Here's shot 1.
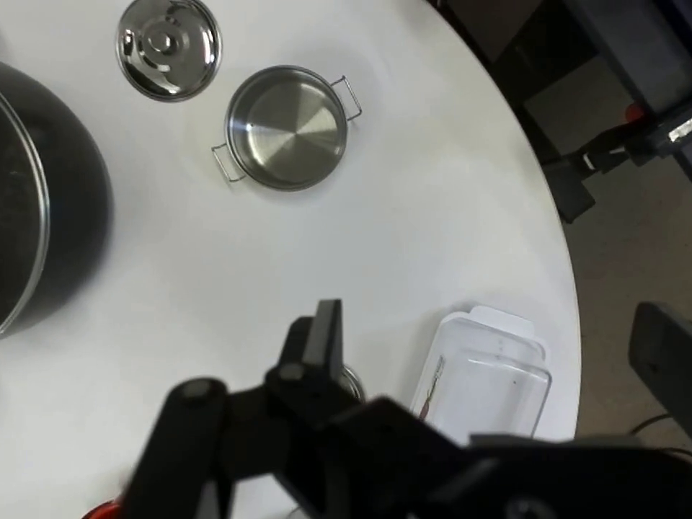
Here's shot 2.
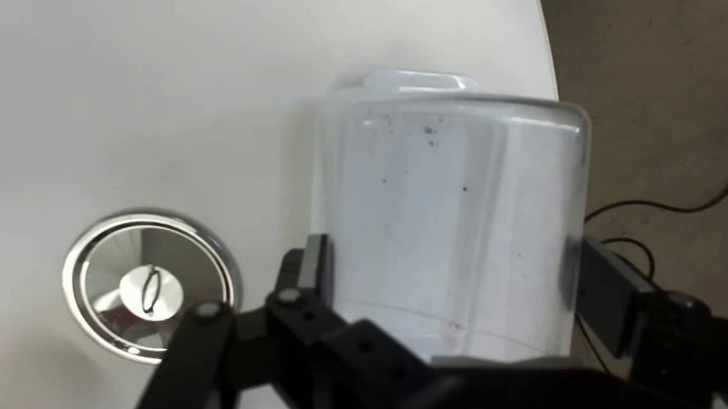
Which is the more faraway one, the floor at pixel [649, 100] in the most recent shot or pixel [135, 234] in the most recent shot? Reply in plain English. Farther: the floor at pixel [649, 100] in the most recent shot
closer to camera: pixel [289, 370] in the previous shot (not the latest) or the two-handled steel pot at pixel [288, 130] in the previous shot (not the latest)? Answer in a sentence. It's pixel [289, 370] in the previous shot (not the latest).
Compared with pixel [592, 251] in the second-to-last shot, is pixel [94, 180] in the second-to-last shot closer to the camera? Yes.
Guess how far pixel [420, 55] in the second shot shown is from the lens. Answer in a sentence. I'd say 0.241 meters.
